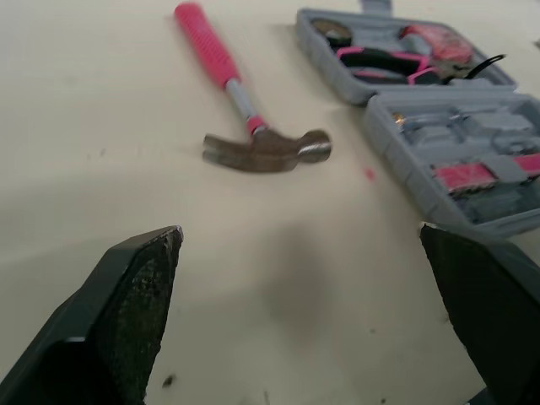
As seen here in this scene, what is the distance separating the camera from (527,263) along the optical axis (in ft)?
0.219

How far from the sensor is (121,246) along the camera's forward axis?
7.6 cm

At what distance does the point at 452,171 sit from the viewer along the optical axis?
0.198 metres

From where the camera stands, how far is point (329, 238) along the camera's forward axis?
0.167m

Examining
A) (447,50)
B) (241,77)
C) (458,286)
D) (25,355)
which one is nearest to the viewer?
(25,355)

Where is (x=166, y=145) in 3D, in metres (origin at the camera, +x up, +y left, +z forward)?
(0.032, 0.058, 0.181)

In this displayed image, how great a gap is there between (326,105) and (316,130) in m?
0.048

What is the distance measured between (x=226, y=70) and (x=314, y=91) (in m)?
0.067

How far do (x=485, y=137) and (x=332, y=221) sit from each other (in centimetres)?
15.8

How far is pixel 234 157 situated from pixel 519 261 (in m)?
0.135

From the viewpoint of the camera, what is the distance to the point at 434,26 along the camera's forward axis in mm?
352

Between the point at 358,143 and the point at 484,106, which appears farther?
the point at 484,106

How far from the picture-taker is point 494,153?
0.237m

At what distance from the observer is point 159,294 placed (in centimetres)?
8.2

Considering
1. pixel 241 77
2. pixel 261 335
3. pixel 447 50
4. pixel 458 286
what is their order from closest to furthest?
pixel 458 286
pixel 261 335
pixel 241 77
pixel 447 50

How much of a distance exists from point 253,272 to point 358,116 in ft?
0.495

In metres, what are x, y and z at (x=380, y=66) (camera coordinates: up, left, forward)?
(0.114, -0.090, 0.276)

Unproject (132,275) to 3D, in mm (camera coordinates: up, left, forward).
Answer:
(-15, 29, 67)

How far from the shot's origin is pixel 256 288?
5.52 inches

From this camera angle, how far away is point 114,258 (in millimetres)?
70

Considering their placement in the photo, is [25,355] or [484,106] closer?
[25,355]

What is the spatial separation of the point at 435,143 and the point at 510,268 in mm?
182

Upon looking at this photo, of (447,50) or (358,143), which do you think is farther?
(447,50)
